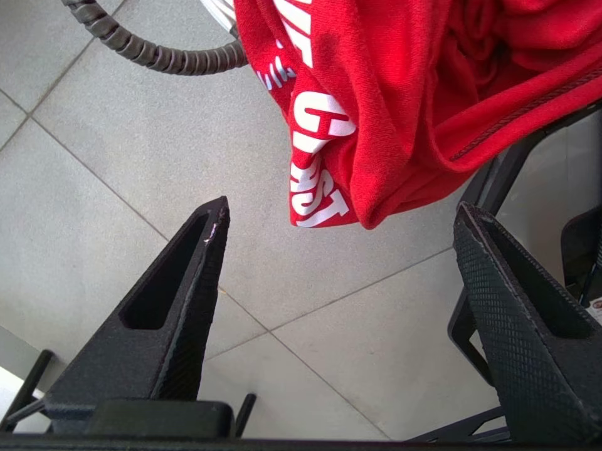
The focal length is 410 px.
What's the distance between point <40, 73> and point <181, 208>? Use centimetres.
roughly 28.9 cm
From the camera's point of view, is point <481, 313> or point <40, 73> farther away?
point <40, 73>
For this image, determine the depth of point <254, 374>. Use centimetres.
roughly 98.8 cm
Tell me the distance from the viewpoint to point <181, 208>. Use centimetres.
roughly 72.7 cm
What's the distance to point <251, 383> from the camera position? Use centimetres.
roughly 101.0 cm
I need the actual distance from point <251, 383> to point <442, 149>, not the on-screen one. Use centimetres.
roughly 95.7 cm
